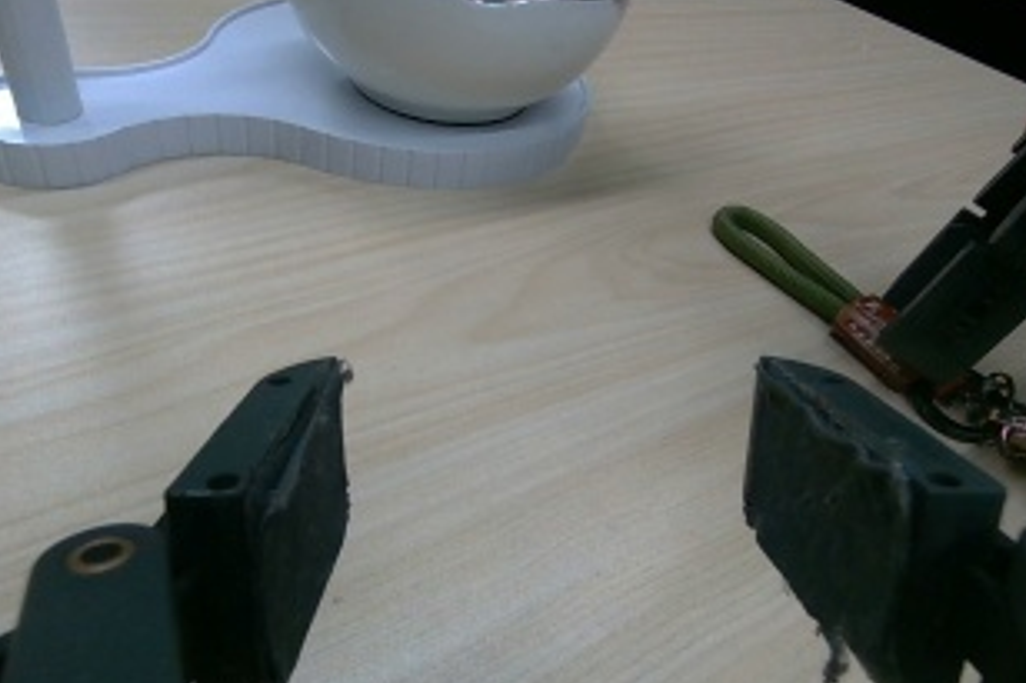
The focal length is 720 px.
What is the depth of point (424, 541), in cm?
16.0
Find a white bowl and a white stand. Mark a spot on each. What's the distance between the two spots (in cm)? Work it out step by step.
White bowl: pixel (451, 58), depth ~ 23.9 cm
White stand: pixel (54, 128), depth ~ 23.3 cm
Offset across the image ~ 13.1 cm
Depth offset = 23.9 - 23.3 = 0.6 cm
Total distance = sqrt(offset across the image**2 + depth offset**2) = sqrt(13.1**2 + 0.6**2) = 13.1 cm
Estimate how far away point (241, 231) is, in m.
0.232
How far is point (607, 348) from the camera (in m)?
0.221
